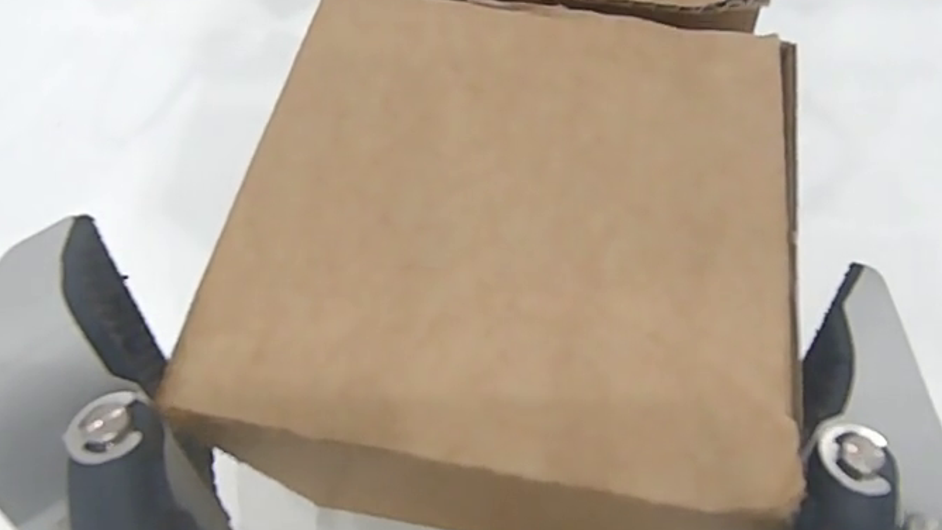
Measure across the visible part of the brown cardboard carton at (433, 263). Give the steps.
Real size ≈ 8.1 cm
Endpoints: (221, 233), (794, 314)
Apparent size = √((794 − 221)² + (314 − 233)²) = 579 px
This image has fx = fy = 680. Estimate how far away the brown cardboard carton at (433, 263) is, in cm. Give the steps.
Distance from the camera = focal length × real size ÷ apparent size = 680 × 8.1 ÷ 579 = 9.5 cm
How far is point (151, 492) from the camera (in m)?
0.077
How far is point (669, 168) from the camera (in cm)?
10.2
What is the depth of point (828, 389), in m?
0.098
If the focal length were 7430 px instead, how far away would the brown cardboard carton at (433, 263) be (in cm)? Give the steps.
Distance from the camera = focal length × real size ÷ apparent size = 7430 × 8.1 ÷ 579 = 103.9 cm
